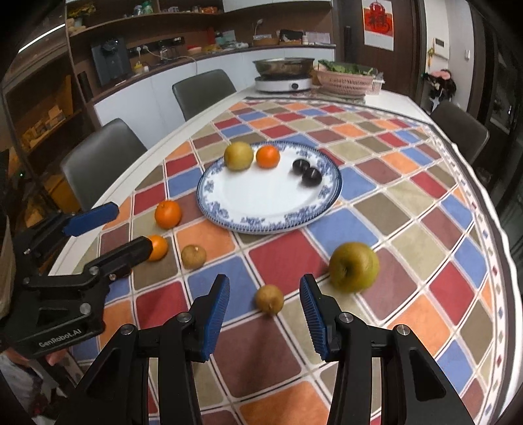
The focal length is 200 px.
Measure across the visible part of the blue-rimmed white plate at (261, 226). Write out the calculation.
Real size ≈ 21.3 cm
Opposite edges: (196, 194), (342, 180)
Apparent size = √((342 − 196)² + (194 − 180)²) = 147 px
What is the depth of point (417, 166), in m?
0.306
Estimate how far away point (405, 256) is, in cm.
19.5
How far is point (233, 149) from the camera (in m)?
0.302
